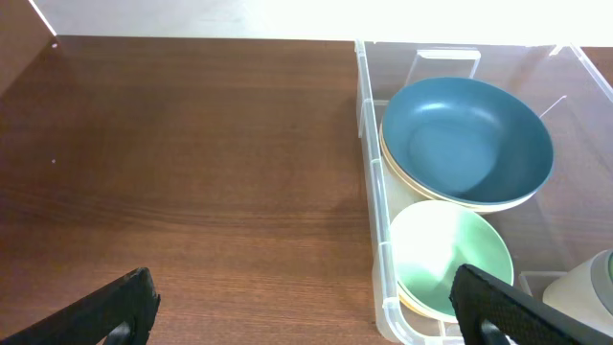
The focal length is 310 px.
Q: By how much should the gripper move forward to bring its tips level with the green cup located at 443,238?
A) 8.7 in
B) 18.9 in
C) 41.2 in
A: A)
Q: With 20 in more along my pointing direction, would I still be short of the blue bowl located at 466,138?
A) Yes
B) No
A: B)
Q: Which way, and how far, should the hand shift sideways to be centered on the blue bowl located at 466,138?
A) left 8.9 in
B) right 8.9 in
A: B)
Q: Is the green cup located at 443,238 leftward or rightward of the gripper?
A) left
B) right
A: B)
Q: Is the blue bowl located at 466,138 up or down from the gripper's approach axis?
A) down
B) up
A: A)
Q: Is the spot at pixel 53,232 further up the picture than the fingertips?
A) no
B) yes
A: B)
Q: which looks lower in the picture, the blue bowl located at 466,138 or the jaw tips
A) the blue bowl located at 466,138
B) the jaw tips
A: B)
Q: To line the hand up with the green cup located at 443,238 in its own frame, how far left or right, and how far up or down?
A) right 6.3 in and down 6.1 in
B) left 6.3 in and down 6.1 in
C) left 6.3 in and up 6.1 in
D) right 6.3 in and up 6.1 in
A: A)
